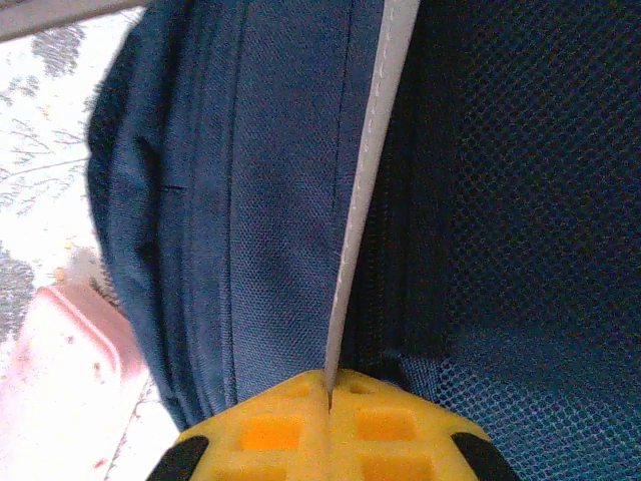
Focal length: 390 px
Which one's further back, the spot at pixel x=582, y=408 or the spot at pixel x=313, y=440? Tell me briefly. It's the spot at pixel x=582, y=408.
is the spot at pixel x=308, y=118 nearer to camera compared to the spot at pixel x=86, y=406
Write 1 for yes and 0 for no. 1
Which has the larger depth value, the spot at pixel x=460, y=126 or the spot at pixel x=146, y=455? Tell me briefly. The spot at pixel x=146, y=455 is more distant.
